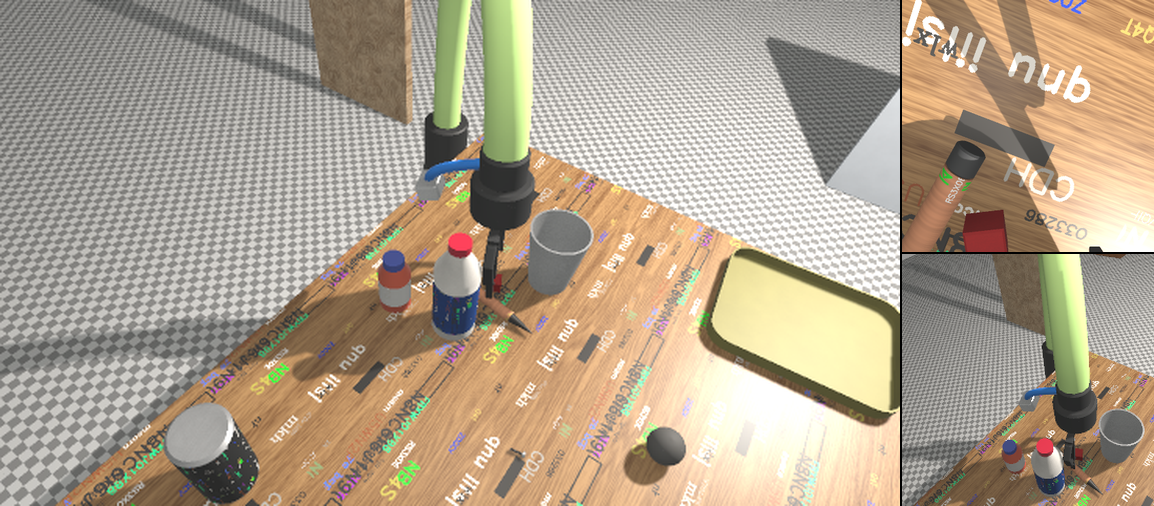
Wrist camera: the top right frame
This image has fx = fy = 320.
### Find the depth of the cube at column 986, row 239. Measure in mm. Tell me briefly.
159 millimetres or so.

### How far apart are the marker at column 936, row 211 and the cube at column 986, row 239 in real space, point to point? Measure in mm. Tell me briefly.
Around 29 millimetres, point to point.

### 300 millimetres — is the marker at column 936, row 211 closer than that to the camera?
yes

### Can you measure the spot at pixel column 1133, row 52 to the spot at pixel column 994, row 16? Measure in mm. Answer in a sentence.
The distance is about 70 millimetres.

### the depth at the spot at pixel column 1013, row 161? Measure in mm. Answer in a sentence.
The spot at pixel column 1013, row 161 sits about 172 millimetres away.

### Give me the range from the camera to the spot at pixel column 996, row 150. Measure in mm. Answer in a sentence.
It's roughly 170 millimetres from the lens.

